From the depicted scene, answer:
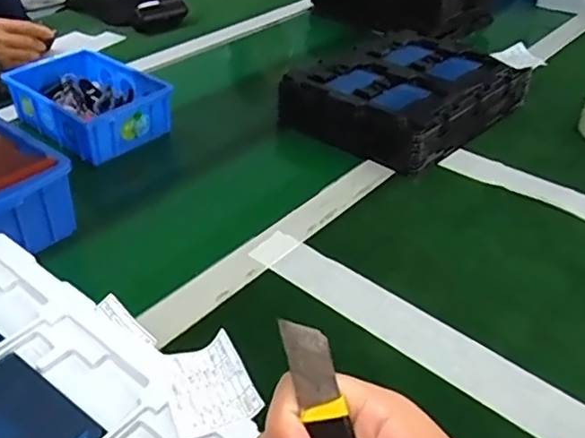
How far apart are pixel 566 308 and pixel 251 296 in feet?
0.896

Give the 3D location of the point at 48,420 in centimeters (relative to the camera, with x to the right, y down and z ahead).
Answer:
(-13.8, 11.4, 34.2)

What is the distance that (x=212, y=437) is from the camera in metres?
0.332

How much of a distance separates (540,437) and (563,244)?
8.67 inches

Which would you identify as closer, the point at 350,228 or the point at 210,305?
the point at 210,305

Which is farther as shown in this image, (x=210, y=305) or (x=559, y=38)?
(x=559, y=38)

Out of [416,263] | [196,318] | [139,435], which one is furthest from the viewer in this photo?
[416,263]

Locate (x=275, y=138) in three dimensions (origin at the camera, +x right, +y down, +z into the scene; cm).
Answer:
(-2.3, -11.1, 82.9)

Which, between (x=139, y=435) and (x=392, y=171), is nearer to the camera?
(x=139, y=435)

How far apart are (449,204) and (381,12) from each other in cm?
55.4

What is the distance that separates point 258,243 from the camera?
1.979ft

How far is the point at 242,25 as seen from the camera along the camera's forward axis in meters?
1.177

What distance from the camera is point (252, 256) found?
589 millimetres

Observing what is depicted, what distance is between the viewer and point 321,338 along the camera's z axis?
238 millimetres

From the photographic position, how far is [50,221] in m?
0.575

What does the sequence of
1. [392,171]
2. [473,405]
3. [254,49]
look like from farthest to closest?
[254,49]
[392,171]
[473,405]

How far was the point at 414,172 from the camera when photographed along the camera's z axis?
2.332ft

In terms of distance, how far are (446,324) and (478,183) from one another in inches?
9.44

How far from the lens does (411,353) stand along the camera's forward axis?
0.501 meters

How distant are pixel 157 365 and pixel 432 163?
460 millimetres

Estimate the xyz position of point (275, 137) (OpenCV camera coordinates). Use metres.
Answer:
(-0.025, -0.112, 0.829)

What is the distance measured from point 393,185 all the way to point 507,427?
31.0cm

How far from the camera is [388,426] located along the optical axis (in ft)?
0.789
